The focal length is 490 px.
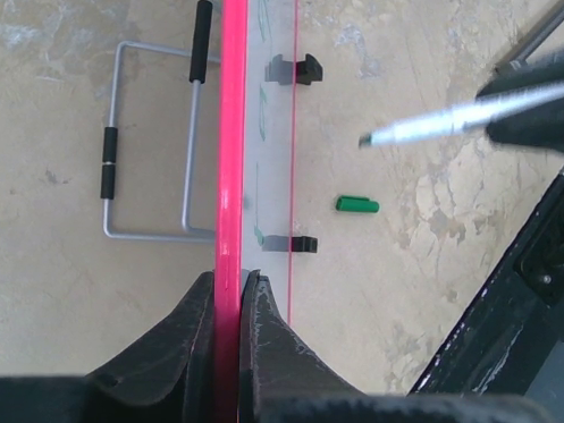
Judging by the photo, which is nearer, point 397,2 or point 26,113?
point 26,113

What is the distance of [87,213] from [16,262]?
60mm

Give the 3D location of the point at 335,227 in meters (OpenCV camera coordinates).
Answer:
(0.048, 0.014, 0.450)

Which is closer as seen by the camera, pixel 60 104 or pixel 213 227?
pixel 60 104

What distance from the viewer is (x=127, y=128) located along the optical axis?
0.375 meters

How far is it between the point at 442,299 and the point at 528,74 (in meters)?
0.363

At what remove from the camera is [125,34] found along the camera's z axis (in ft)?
1.233

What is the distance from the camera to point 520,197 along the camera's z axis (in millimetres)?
546

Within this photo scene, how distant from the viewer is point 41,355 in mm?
346

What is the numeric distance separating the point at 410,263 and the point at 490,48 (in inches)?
10.01

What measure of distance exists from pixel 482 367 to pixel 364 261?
17.7 centimetres

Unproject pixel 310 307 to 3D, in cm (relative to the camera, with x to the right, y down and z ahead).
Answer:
(2.5, 8.6, 43.8)

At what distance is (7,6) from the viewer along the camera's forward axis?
0.342 meters

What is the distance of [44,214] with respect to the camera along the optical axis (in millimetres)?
349

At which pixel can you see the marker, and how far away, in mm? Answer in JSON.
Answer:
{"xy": [473, 115], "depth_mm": 179}

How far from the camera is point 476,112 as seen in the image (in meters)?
0.178

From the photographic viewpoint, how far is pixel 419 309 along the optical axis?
1.597 ft

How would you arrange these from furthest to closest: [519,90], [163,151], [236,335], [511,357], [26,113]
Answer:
[511,357] > [163,151] > [26,113] > [519,90] > [236,335]

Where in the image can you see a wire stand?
(150,143)
